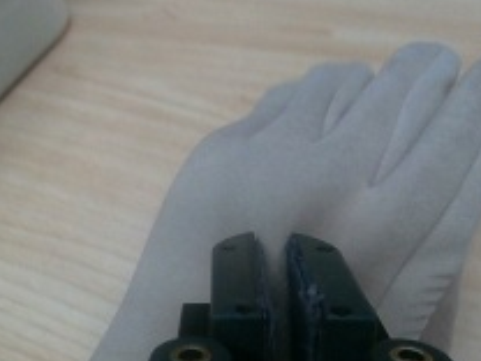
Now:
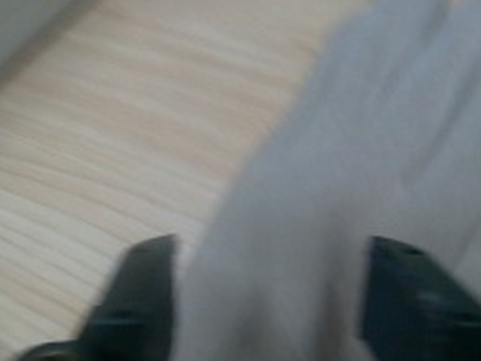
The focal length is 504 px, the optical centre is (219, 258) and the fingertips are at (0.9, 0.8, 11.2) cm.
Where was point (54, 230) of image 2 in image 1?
[30, 289]
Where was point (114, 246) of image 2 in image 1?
[92, 302]
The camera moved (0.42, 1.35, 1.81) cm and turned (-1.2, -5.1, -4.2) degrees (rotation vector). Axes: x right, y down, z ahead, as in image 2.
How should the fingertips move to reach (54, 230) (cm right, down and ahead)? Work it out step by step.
Match in image 1: (30, 289)
Lens distortion: small
Corrected for the turn = (30, 289) rotated by (1.2, 5.1, 4.2) degrees = (78, 266)
Shift in y = 266 - 230 = 36 px
Pixels from centre = 266 - 258 = 8 px
Depth = (focal length * move down - pixels from centre * move ahead) / shift = (504 * 1.35 - 8 * 1.81) / 36 = (680.4 - 14.48) / 36 = 665.92 / 36 = 18.5 cm
Right of the camera = (x - centre x) * depth / focal length = (54 - 219) * 18.5 / 504 = -6.1 cm
Down from the camera = (y - centre y) * depth / focal length = (230 - 258) * 18.5 / 504 = -1.0 cm
From the fingertips = (right, down, depth) - fingertips = (-6.1, -1.0, 18.5) - (0.9, 0.8, 11.2) = (-7.0, -1.8, 7.3) cm
Between the fingers? no
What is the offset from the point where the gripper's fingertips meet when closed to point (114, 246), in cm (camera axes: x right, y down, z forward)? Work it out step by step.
Match in image 1: (92, 302)
Lens distortion: small
Corrected for the turn = (92, 302) rotated by (1.2, 5.1, 4.2) degrees = (136, 283)
Shift in y = 283 - 246 = 37 px
Pixels from centre = 283 - 258 = 25 px
Depth = (focal length * move down - pixels from centre * move ahead) / shift = (504 * 1.35 - 25 * 1.81) / 37 = (680.4 - 45.25) / 37 = 635.15 / 37 = 17.2 cm
Right of the camera = (x - centre x) * depth / focal length = (114 - 219) * 17.2 / 504 = -3.6 cm
Down from the camera = (y - centre y) * depth / focal length = (246 - 258) * 17.2 / 504 = -0.4 cm
From the fingertips = (right, down, depth) - fingertips = (-3.6, -0.4, 17.2) - (0.9, 0.8, 11.2) = (-4.5, -1.2, 6.0) cm
Between the fingers? no
